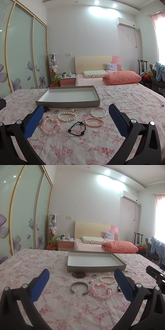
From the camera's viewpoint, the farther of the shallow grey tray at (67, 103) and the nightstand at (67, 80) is the nightstand.
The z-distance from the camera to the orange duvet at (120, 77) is 1.25 m.
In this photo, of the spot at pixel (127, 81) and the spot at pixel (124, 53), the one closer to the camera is the spot at pixel (127, 81).
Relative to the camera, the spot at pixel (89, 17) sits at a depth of 1.96 m.
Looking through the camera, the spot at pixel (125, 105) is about 0.34 m away.
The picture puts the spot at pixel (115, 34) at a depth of 2.16 m.
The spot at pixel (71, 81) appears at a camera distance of 2.16 m.
